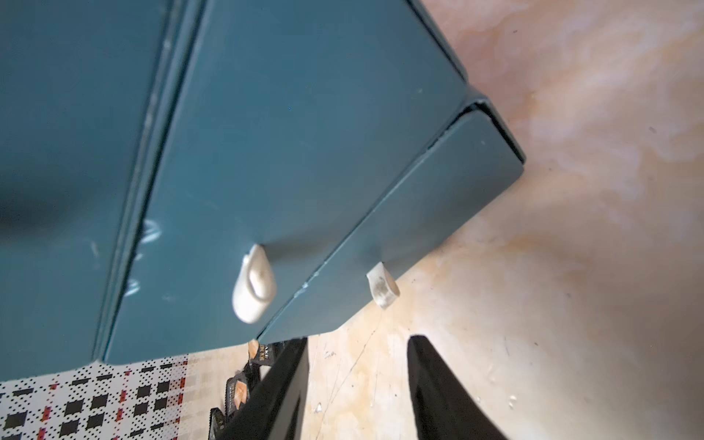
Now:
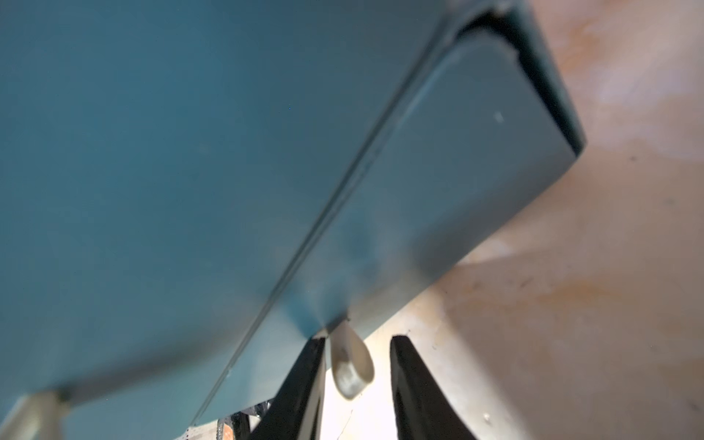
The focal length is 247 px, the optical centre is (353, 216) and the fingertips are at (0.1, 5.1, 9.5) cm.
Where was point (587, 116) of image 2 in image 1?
[526, 143]
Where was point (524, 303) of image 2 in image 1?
[490, 252]
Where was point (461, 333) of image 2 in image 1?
[450, 275]
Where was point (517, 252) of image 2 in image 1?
[488, 222]
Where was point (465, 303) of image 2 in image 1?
[455, 256]
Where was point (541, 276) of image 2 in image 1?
[500, 236]
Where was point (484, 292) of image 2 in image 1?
[467, 248]
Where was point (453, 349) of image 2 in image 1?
[444, 287]
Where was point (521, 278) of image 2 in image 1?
[489, 237]
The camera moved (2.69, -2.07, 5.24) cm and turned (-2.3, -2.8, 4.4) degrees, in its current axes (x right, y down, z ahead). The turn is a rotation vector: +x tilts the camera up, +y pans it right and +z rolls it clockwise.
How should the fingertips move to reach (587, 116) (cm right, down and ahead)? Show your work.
Match in image 1: (526, 143)
Lens distortion: small
With the camera's turn undone = (526, 143) rotated by (2.3, 2.8, -4.4) degrees = (540, 115)
Parallax in x = 540 - 587 = -47 px
Pixels from centre = 540 - 353 = 187 px
Depth = (focal length * move right - pixels from centre * move ahead) / parallax = (247 * 2.69 - 187 * 5.24) / (-47) = (664.43 - 979.88) / (-47) = -315.45 / (-47) = 6.7 cm
Right of the camera ≈ 6.4 cm
Down from the camera ≈ -2.5 cm
Offset = (right, down, depth) - fingertips = (6.4, -2.5, 6.7) - (0.1, 5.1, 9.5) = (6.3, -7.6, -2.8) cm
Would closing now pinch that exact spot? no
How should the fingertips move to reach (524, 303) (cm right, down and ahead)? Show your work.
Match in image 1: (490, 252)
Lens distortion: small
With the camera's turn undone = (490, 252) rotated by (2.3, 2.8, -4.4) degrees = (508, 232)
Parallax in y = 232 - 303 = -71 px
Pixels from centre = 232 - 216 = 16 px
Depth = (focal length * move down - pixels from centre * move ahead) / parallax = (247 * (-2.07) - 16 * 5.24) / (-71) = (-511.29 - 83.84) / (-71) = -595.13 / (-71) = 8.4 cm
Right of the camera ≈ 5.8 cm
Down from the camera ≈ 2.8 cm
Offset = (right, down, depth) - fingertips = (5.8, 2.8, 8.4) - (0.1, 5.1, 9.5) = (5.7, -2.3, -1.1) cm
Would closing now pinch that exact spot? no
